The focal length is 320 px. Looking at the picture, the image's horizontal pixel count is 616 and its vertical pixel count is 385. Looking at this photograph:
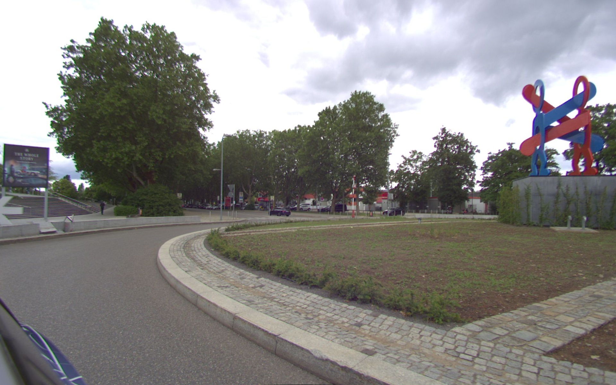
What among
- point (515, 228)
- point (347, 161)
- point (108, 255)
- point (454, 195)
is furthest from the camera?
point (454, 195)

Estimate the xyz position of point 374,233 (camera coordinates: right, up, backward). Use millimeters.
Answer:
(2881, -1656, -12858)

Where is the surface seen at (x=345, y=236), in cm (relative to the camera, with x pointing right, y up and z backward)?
(162, -167, -1227)

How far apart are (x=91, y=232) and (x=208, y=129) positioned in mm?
24697

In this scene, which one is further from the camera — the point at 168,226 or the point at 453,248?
the point at 168,226

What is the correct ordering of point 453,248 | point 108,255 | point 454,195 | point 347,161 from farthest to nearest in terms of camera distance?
1. point 454,195
2. point 347,161
3. point 108,255
4. point 453,248

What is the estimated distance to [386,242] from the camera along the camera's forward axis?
399 inches

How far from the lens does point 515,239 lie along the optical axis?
10305mm

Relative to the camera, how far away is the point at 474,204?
65.2 metres

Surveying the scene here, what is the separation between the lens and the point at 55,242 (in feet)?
48.0

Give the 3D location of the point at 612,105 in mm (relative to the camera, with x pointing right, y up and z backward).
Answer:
(41232, 11209, -42709)

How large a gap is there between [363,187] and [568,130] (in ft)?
127

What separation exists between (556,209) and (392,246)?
10.6m

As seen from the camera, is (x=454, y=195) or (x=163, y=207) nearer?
(x=163, y=207)

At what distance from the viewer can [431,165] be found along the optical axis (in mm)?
64933

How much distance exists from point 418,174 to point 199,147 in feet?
160

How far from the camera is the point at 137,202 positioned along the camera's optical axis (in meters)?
37.6

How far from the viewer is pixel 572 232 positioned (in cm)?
1267

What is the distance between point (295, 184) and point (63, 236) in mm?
64477

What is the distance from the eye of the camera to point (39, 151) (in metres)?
28.9

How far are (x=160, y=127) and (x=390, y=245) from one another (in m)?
34.7

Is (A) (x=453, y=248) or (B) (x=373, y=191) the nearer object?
(A) (x=453, y=248)

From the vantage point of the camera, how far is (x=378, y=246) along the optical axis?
9.18m
